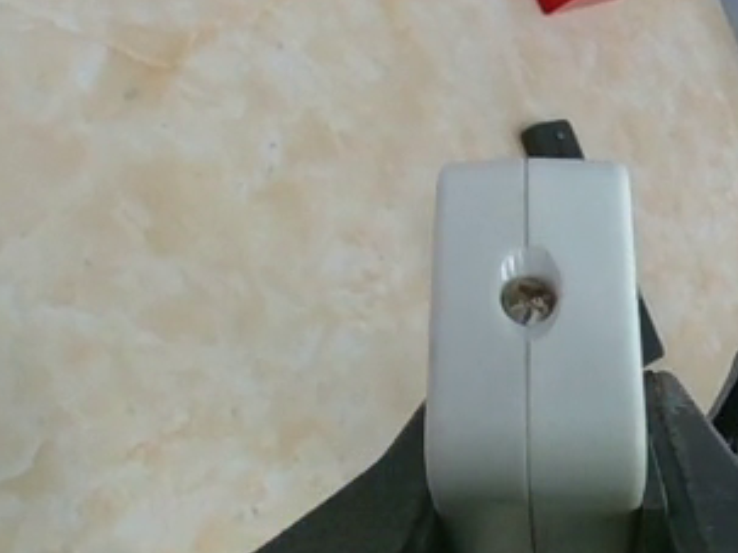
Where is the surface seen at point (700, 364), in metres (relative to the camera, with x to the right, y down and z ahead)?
(0.207, 0.055, 0.636)

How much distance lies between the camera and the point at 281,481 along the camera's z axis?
0.429m

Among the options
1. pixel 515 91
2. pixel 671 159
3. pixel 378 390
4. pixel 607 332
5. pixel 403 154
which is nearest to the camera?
pixel 607 332

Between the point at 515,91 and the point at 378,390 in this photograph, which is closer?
the point at 378,390

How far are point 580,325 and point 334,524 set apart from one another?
0.029m

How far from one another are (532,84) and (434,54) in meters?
0.076

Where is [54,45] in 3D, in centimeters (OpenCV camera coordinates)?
(-11.9, -9.0, 43.4)

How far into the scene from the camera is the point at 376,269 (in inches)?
19.53

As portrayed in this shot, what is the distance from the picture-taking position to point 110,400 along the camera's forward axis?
0.399 metres

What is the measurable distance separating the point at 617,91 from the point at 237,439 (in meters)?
0.381

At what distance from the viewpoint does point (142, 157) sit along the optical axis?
44.0 centimetres

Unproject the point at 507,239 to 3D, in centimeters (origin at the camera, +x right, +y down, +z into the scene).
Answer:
(1.4, -0.4, 10.2)

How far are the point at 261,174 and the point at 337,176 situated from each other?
4.2 cm

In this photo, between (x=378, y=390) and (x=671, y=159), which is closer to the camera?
(x=378, y=390)

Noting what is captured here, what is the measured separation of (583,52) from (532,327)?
0.601 meters

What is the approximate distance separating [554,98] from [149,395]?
32.9 centimetres

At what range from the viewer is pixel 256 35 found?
0.500m

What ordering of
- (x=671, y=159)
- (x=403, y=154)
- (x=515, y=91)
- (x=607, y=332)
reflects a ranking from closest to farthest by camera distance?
(x=607, y=332) → (x=403, y=154) → (x=515, y=91) → (x=671, y=159)

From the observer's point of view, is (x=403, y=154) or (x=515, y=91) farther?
(x=515, y=91)

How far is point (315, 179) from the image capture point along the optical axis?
0.492m

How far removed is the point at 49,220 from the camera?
407 mm

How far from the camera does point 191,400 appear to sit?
41.7 cm

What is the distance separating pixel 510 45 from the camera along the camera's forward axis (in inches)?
24.44
